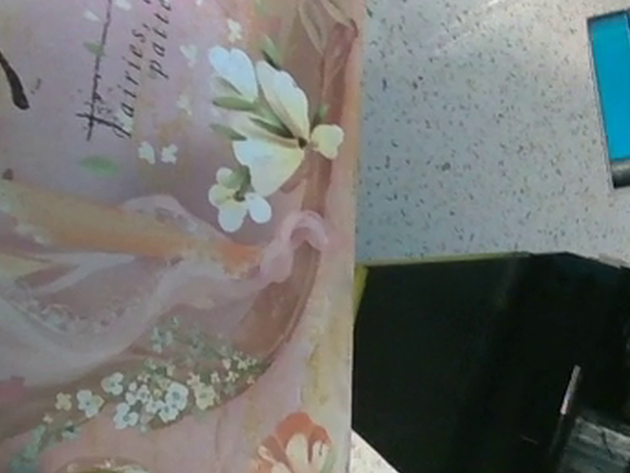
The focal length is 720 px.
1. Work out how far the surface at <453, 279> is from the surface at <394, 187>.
It's about 5.5in.
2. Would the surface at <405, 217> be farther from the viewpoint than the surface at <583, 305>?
yes
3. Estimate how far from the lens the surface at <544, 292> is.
Roughly 6.0in.
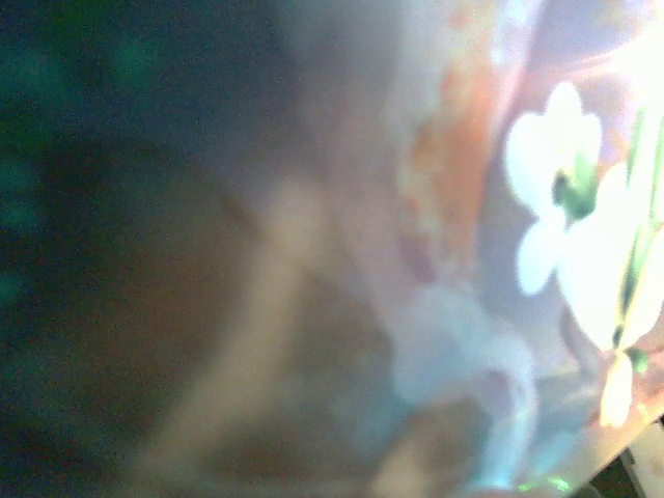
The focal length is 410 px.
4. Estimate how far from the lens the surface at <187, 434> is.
Roughly 1.6in.
